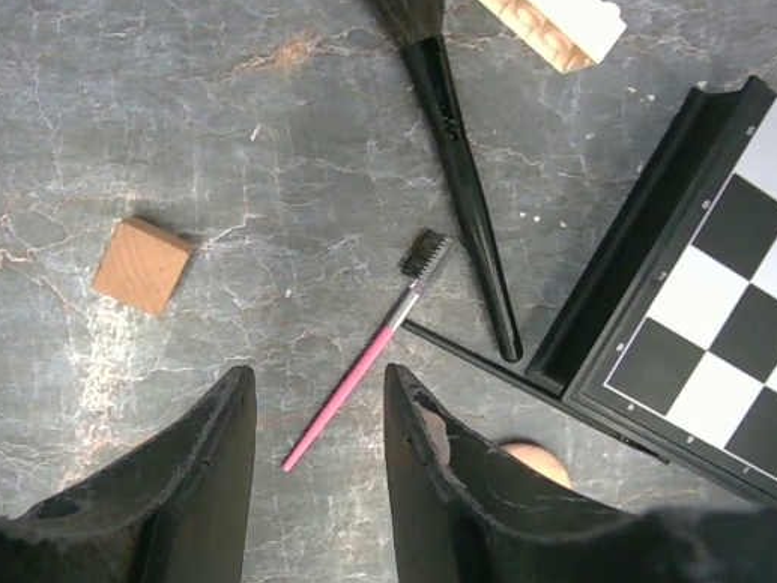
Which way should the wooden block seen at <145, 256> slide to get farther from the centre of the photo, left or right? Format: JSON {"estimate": "left"}
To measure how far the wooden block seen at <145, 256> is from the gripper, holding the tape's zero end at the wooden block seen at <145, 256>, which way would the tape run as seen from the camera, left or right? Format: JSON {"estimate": "right"}
